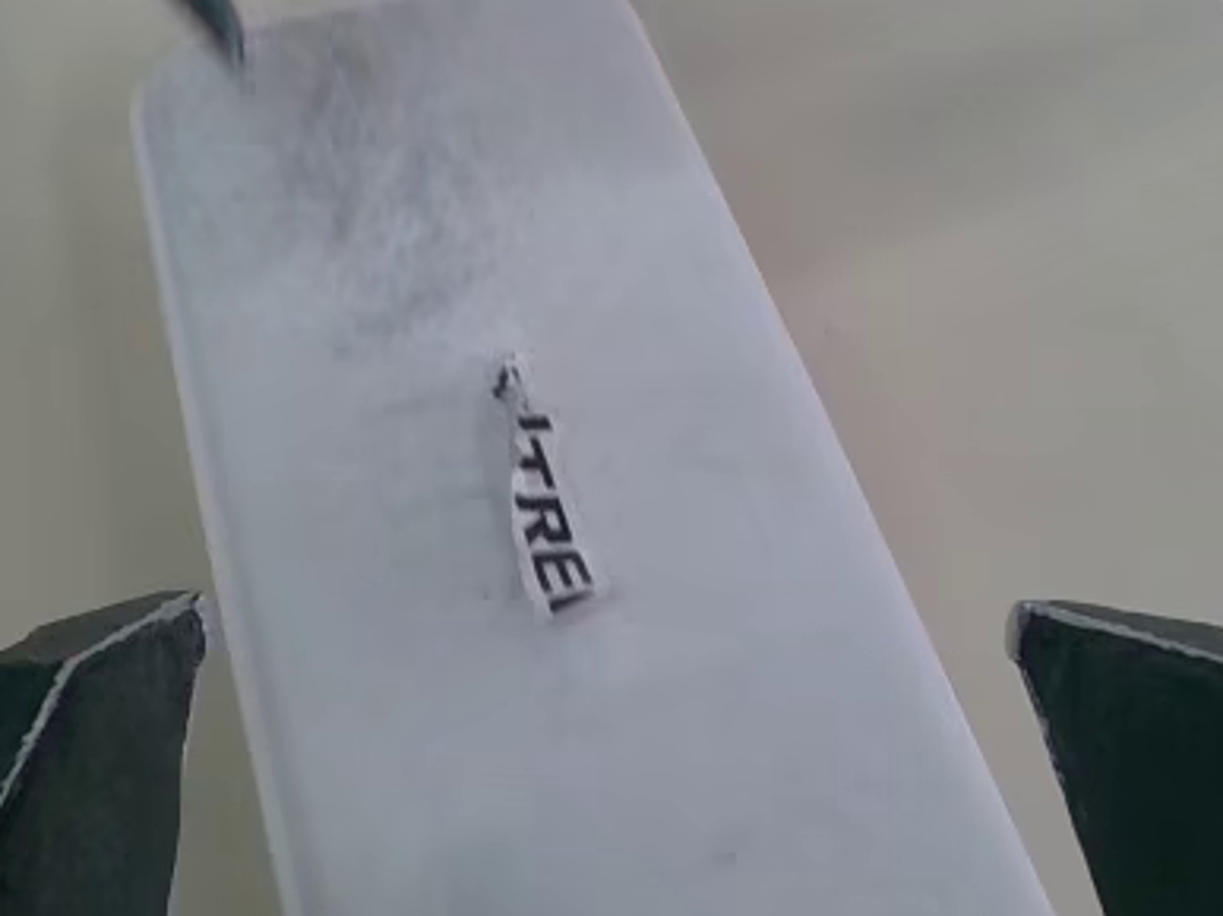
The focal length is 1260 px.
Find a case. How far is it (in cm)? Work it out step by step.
Position in the image: (598, 784)
Edges: (242, 701), (890, 558)
Span in the image = √((890 - 242)² + (701 - 558)²) = 664 px
Actual span ≈ 9.7 cm
Depth = focal length · actual span / span in the image = 1260 · 9.7 / 664 = 18.4 cm
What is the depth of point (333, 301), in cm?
21.1
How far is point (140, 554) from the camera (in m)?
0.189
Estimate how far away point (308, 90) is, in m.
0.232
